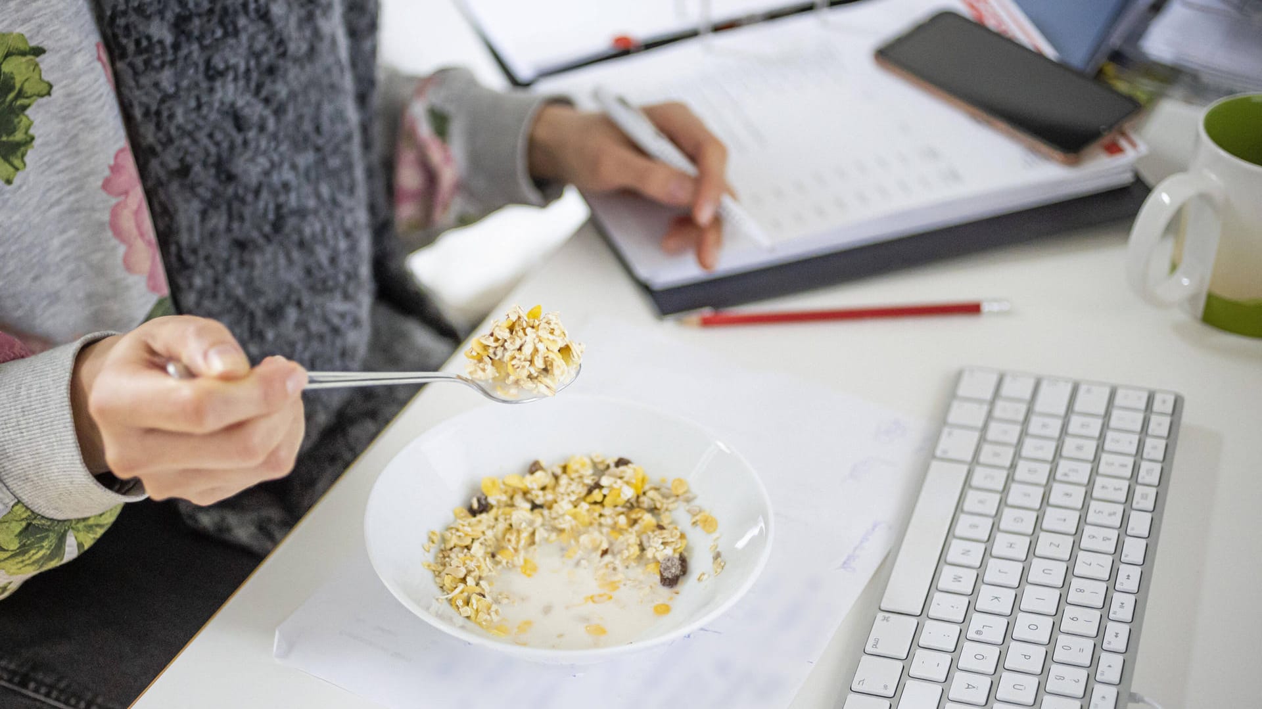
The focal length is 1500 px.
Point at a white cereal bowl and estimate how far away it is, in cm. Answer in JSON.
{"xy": [557, 439], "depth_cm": 69.5}
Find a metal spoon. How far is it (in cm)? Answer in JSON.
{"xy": [397, 378], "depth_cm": 61.9}
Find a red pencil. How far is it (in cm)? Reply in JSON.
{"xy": [846, 313], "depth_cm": 80.1}
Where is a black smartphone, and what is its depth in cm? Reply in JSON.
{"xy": [1007, 85], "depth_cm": 90.6}
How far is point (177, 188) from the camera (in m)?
0.791
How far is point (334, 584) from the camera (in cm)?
65.8
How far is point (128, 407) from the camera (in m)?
0.574
